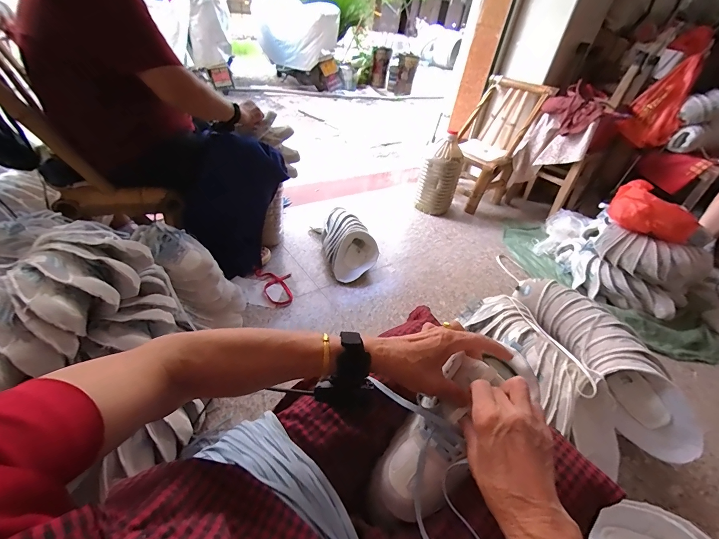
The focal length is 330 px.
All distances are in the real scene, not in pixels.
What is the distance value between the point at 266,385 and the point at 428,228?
1390 mm

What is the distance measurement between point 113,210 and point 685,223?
1808mm

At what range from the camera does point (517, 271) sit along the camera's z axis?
142.9cm

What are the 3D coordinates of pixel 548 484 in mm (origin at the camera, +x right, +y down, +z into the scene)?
(162, 185, 284)

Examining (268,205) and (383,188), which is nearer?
(268,205)

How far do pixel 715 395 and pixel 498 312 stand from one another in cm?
80.5

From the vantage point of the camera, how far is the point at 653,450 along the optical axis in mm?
750

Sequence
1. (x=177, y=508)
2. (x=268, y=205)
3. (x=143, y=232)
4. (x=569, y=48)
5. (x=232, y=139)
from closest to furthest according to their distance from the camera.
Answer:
(x=177, y=508)
(x=143, y=232)
(x=232, y=139)
(x=268, y=205)
(x=569, y=48)

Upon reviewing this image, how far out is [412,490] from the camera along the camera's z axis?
37.9 centimetres

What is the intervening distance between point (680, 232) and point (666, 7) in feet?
5.157

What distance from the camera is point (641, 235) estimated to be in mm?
1167

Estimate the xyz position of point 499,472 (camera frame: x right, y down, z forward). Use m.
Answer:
(0.124, 0.179, 0.291)

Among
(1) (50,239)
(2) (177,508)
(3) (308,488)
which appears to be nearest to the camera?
(2) (177,508)

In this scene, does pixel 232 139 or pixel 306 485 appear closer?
pixel 306 485

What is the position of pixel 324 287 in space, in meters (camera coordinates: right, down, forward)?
(-0.129, 0.064, 1.203)

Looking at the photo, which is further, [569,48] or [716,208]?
[569,48]

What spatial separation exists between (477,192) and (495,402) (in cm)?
158.5

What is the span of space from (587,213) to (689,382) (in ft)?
3.320

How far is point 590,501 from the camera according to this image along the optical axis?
34.4cm

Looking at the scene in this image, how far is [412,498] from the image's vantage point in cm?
37.7

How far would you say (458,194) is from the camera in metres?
1.875

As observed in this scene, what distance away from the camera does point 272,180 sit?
1.137 metres

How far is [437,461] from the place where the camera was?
38.5 cm
